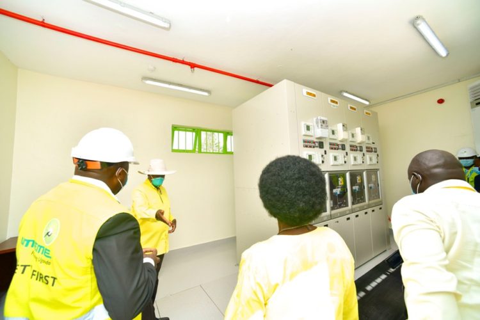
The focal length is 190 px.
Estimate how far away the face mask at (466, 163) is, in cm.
280.0
